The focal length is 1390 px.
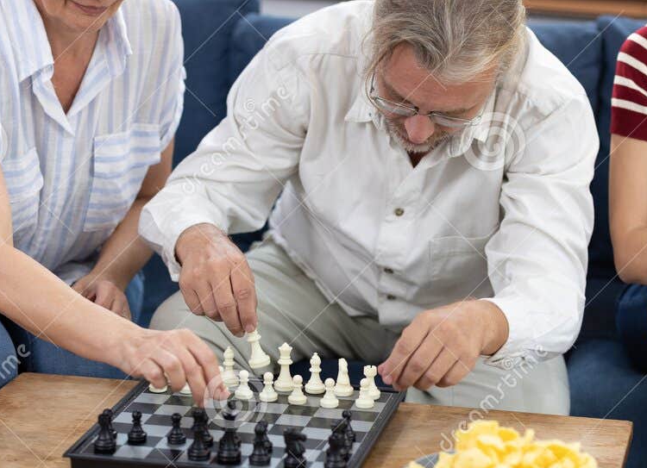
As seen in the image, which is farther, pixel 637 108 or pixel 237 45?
pixel 237 45

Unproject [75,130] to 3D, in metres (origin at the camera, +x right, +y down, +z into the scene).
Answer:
(-0.36, -0.15, 2.06)

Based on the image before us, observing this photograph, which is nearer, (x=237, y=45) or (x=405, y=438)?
(x=405, y=438)

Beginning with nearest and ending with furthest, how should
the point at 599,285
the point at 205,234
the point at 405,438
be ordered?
the point at 405,438 → the point at 205,234 → the point at 599,285

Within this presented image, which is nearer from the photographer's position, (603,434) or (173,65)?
(603,434)

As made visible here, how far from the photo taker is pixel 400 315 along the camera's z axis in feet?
6.78

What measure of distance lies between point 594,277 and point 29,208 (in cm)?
103

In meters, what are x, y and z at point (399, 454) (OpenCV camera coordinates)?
(0.08, 0.25, 1.54)

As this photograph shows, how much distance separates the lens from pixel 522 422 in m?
1.61

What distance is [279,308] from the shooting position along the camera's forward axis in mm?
2109

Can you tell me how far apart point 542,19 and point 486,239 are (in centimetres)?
95

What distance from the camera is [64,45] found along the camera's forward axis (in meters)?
2.04

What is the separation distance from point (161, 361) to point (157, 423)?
0.07 meters

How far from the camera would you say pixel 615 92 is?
203 cm

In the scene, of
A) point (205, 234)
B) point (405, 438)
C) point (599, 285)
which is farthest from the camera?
point (599, 285)

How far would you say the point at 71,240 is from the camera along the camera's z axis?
7.07ft

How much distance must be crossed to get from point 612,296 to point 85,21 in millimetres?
1052

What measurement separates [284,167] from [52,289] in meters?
0.48

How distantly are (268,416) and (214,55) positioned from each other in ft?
3.81

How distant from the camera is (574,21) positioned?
2799mm

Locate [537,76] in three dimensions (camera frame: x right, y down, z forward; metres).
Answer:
(0.30, -0.22, 1.94)

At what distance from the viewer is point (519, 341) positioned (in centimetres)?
174

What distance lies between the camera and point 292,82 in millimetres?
2021
